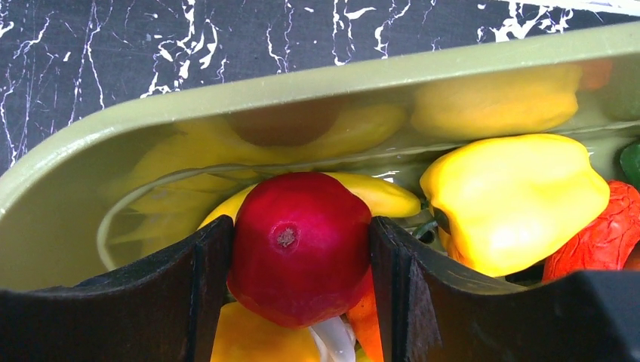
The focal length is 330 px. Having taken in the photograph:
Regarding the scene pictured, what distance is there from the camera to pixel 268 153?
139 millimetres

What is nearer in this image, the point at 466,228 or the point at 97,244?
the point at 97,244

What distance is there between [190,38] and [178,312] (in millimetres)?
241

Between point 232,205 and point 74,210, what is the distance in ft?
0.318

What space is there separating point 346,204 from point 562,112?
9.9 centimetres

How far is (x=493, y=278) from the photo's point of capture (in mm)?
75

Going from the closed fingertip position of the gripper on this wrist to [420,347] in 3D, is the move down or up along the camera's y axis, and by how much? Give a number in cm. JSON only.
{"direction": "down", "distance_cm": 2.3}

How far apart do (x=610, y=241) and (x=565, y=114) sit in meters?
0.094

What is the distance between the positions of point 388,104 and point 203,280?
0.077m

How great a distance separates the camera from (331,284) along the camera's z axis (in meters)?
0.129

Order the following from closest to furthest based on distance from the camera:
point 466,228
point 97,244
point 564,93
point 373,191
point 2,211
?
1. point 2,211
2. point 564,93
3. point 97,244
4. point 466,228
5. point 373,191

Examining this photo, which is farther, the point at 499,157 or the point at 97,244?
the point at 499,157

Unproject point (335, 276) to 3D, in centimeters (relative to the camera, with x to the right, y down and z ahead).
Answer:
(0.6, 3.6, 12.9)

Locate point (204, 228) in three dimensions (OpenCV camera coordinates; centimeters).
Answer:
(-4.3, 1.6, 12.1)

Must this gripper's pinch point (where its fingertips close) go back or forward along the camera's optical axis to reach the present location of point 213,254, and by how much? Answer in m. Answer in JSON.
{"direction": "back", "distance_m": 0.038}

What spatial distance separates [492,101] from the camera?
0.107m

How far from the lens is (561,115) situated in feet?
0.460

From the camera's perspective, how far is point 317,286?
5.01 inches

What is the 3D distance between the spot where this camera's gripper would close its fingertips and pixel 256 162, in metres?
0.036

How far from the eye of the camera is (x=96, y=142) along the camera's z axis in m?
0.087

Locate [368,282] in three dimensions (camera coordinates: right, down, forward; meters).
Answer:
(0.021, 0.044, 0.146)

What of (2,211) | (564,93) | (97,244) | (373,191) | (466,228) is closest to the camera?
(2,211)

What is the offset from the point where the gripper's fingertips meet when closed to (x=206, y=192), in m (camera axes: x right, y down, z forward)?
(-0.056, -0.012, 0.035)

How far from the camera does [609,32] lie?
0.080 metres

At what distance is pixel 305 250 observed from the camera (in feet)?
0.410

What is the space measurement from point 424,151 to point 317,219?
8.9 cm

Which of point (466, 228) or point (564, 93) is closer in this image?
point (564, 93)
